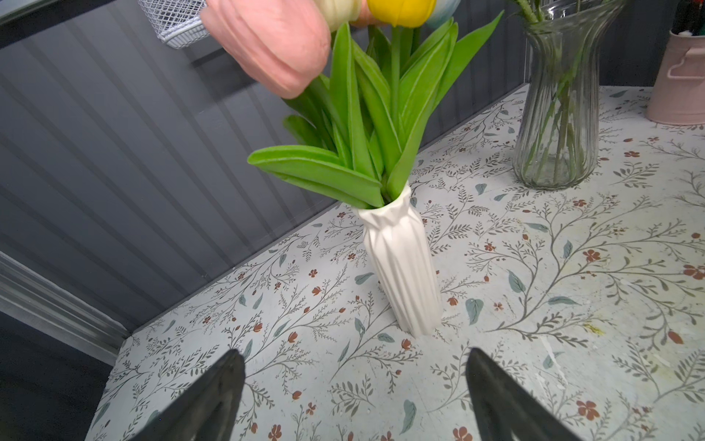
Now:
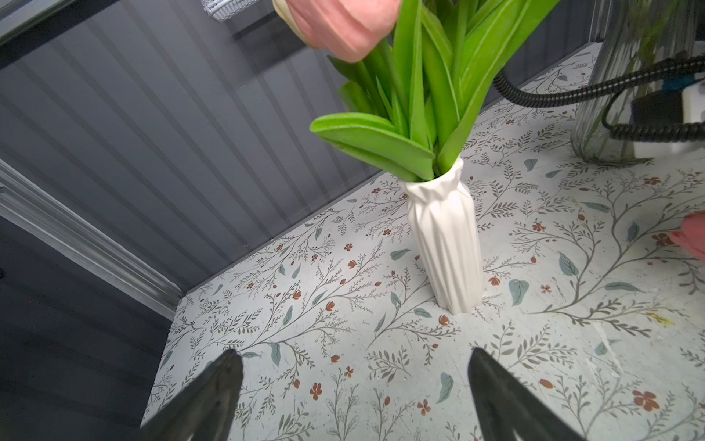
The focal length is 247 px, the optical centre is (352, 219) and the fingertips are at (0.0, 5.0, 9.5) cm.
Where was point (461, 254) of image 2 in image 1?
[416, 277]
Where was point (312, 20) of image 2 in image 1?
[241, 58]
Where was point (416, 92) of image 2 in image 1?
[354, 127]
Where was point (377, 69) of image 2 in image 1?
[322, 104]
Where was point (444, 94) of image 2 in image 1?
[386, 128]
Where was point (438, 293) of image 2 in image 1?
[400, 317]
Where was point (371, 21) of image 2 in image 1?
[297, 64]
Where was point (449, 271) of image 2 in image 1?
[406, 294]
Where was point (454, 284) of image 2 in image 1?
[412, 307]
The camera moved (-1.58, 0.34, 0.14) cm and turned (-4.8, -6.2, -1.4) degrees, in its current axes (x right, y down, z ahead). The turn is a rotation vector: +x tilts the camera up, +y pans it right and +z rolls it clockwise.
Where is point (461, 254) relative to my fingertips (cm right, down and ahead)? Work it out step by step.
Match in image 1: (416, 277)
Lens distortion: small
Without the rotation = (416, 277) rotated by (4.8, 6.2, 1.4) degrees = (443, 259)
Parallax in x = 443 - 461 = -18 px
Pixels from centre = 443 - 352 = 91 px
Depth = (focal length * move right - pixels from centre * move ahead) / parallax = (247 * (-1.58) - 91 * 0.14) / (-18) = (-390.26 - 12.74) / (-18) = -403 / (-18) = 22.4 cm
Right of the camera: about 9.9 cm
Down from the camera: about 2.9 cm
From the fingertips = (right, down, depth) - fingertips = (9.9, 2.9, 22.4) - (0.0, 5.0, 9.5) = (9.9, -2.1, 12.9) cm
Between the fingers? no
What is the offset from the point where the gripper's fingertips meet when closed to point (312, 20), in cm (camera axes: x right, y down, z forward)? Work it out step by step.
Match in image 1: (241, 58)
Lens distortion: small
Without the rotation = (241, 58) rotated by (4.8, 6.2, 1.4) degrees = (270, 32)
Parallax in x = 270 - 312 = -42 px
Pixels from centre = 270 - 352 = -82 px
Depth = (focal length * move right - pixels from centre * move ahead) / parallax = (247 * (-1.58) - (-82) * 0.14) / (-42) = (-390.26 - (-11.48)) / (-42) = -378.78 / (-42) = 9.0 cm
Right of the camera: about -1.5 cm
Down from the camera: about -6.8 cm
From the fingertips = (right, down, depth) - fingertips = (-1.5, -6.8, 9.0) - (0.0, 5.0, 9.5) = (-1.5, -11.8, -0.5) cm
Between the fingers? no
